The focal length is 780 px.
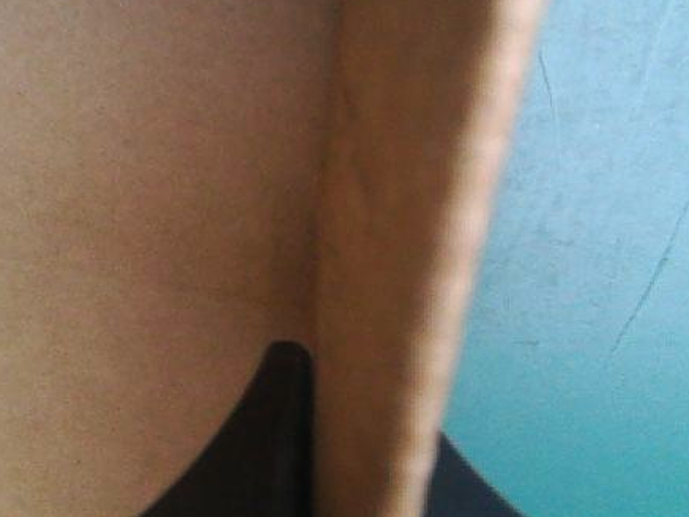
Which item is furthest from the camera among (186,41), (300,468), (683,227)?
(683,227)

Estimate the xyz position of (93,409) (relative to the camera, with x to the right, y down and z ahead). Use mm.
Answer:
(-59, 35, 185)

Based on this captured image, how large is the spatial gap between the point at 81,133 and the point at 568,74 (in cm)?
10.8

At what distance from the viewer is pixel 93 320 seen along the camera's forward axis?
7.02 inches

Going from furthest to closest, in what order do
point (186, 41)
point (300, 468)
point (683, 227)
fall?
1. point (683, 227)
2. point (186, 41)
3. point (300, 468)

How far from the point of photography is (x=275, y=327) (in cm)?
18.3

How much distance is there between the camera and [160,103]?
6.47 inches

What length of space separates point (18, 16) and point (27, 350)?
0.075 meters

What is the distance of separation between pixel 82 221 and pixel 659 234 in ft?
0.438

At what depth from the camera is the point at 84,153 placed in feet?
0.545

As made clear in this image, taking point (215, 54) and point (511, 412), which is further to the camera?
point (511, 412)

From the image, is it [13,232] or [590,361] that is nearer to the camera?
[13,232]

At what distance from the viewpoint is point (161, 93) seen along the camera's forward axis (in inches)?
6.45

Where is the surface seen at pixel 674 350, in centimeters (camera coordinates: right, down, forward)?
(8.1, 2.2, 19.9)

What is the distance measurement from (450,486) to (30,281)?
0.123 meters

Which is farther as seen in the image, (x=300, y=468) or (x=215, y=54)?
(x=215, y=54)

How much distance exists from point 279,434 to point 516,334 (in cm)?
11.3

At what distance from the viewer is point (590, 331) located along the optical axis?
0.640 feet

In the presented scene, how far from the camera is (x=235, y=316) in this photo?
18.1 centimetres

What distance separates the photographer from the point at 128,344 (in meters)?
0.181

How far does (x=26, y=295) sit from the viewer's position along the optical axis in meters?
0.175

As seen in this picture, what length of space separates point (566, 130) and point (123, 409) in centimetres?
12.2

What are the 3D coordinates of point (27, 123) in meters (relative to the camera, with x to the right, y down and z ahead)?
(-0.068, -0.029, 0.163)
